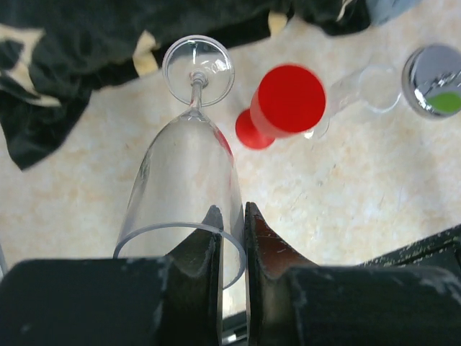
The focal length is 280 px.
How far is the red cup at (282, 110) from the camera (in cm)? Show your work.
Actual span ~ 7.5 cm
Edge pixels: (254, 93), (309, 128)
Apparent span = sqrt((309 - 254)**2 + (128 - 93)**2) = 65 px
Distance from the camera = focal length * actual span / apparent span = 280 * 7.5 / 65 = 32.3 cm
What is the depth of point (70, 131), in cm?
43.0
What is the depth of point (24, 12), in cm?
29.0
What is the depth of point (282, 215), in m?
0.49
